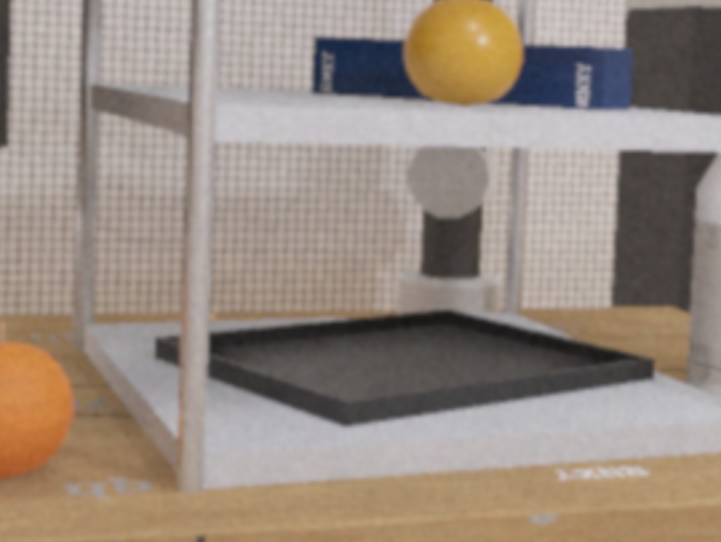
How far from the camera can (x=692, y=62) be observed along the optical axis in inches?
107.55

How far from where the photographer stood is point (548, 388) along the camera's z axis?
839 millimetres

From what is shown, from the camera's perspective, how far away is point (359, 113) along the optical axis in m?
0.701

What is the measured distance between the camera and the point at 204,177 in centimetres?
67.6

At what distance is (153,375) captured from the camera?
86.6 centimetres

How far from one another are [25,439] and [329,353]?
0.887 feet

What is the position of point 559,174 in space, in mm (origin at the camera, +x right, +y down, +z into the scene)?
(187, -90, 1387)

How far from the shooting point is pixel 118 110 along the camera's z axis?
2.907 feet

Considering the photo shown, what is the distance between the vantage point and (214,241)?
131.5cm

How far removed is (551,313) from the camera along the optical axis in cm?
121.6

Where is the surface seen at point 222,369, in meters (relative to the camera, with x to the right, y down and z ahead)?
(-0.077, 0.055, 0.849)

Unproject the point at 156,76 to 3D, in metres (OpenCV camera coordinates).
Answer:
(-0.175, -0.167, 1.281)

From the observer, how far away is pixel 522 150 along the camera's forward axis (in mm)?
1091

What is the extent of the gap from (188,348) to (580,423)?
0.219 metres
